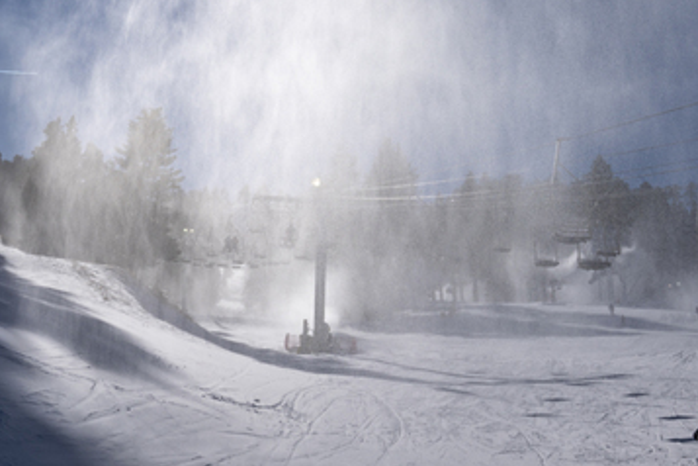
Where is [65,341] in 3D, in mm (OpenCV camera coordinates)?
(-7008, 2607, 18061)

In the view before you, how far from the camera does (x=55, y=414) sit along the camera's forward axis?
1294 centimetres

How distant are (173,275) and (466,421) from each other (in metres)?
65.3

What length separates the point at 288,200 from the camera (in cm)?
4033

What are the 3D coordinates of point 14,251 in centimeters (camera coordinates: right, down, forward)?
(-1837, 62, 3968)

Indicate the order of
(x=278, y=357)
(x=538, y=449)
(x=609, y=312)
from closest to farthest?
(x=538, y=449)
(x=278, y=357)
(x=609, y=312)

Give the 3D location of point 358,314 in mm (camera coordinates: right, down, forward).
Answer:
(1642, 7686, 62815)

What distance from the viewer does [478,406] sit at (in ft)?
67.6

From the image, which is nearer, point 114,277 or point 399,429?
point 399,429

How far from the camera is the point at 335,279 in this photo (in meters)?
77.8

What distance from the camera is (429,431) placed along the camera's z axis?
16.6 metres

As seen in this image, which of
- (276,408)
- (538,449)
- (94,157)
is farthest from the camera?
(94,157)

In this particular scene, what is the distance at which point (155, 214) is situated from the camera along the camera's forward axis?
58.9 m

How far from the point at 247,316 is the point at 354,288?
62.0 feet

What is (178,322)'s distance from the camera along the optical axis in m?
39.2

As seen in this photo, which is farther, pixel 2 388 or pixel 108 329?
pixel 108 329

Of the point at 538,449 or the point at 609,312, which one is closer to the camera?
the point at 538,449

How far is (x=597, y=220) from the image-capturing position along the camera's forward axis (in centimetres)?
5526

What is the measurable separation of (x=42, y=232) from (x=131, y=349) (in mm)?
42607

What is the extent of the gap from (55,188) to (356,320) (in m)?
31.2

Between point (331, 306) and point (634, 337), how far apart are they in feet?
133

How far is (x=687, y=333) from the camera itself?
1717 inches

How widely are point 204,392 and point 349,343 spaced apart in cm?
2229
